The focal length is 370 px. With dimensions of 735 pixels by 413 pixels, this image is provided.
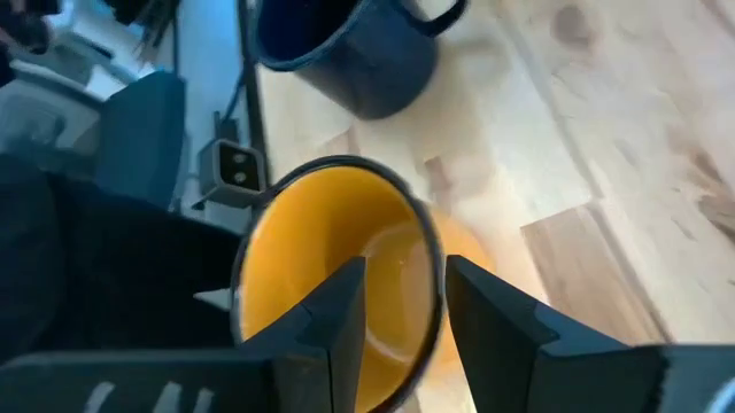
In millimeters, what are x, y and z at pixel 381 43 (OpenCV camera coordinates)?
(5, -94, 213)

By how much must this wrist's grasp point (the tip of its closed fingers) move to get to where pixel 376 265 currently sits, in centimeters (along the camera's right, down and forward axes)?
(-0.9, 1.8, 12.5)

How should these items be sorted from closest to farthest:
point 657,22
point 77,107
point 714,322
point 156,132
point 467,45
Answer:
point 714,322 < point 657,22 < point 467,45 < point 156,132 < point 77,107

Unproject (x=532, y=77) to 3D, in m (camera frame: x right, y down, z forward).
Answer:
(0.095, -0.078, 0.224)

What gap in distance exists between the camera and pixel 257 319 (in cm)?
17.8

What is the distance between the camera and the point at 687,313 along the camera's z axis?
0.537ft

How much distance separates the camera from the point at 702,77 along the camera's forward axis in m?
0.179

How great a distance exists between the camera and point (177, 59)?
2.209 meters

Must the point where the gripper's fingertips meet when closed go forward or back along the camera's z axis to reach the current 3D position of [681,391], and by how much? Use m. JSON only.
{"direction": "back", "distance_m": 0.073}

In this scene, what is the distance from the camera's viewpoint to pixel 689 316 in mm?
163

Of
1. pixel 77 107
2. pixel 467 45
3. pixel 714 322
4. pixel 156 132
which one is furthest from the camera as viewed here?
pixel 77 107

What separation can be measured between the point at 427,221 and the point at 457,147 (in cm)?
12.0

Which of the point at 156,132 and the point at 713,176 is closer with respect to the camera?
the point at 713,176

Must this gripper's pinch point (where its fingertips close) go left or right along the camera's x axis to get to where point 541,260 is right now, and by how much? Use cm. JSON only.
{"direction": "right", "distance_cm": 7.9}

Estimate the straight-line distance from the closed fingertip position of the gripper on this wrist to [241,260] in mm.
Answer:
100

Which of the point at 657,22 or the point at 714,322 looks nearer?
the point at 714,322

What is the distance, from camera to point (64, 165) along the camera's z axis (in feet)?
4.174

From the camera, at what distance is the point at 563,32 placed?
0.719 ft

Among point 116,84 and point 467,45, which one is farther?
point 116,84

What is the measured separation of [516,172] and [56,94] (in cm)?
161.9

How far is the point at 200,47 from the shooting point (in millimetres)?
2090

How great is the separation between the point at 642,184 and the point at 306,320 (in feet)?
0.616

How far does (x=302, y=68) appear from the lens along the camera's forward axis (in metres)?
0.209

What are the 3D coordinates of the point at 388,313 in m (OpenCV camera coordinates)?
(0.009, 0.066, 0.230)

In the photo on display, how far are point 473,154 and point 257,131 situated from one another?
0.218m

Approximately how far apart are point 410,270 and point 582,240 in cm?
9.6

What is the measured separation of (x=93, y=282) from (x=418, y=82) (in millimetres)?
558
